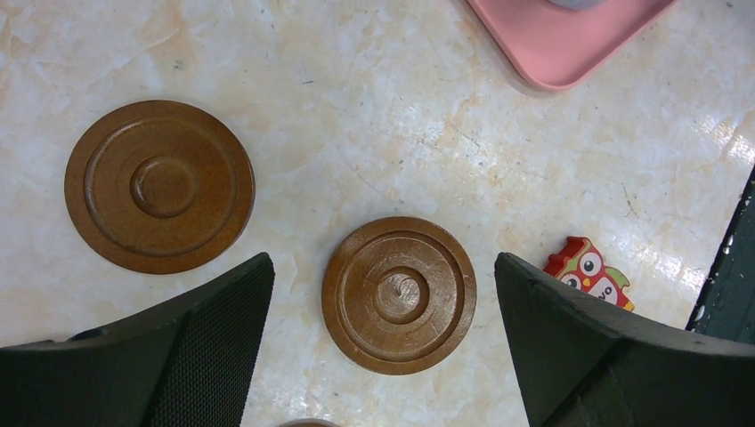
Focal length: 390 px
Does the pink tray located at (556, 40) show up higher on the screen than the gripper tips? Yes.
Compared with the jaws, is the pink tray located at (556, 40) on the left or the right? Right.
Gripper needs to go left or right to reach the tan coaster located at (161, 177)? Left.
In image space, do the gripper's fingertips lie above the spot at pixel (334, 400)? Yes.
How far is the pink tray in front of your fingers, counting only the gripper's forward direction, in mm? 215 mm.
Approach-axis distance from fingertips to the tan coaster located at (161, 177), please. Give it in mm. 93 mm.
